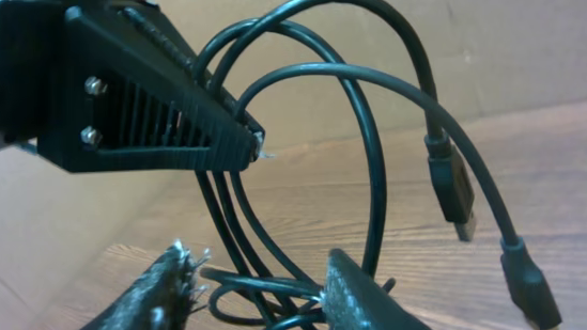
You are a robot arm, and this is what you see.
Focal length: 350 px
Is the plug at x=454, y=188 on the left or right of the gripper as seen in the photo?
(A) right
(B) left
A
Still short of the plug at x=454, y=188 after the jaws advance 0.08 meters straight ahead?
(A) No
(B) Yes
A
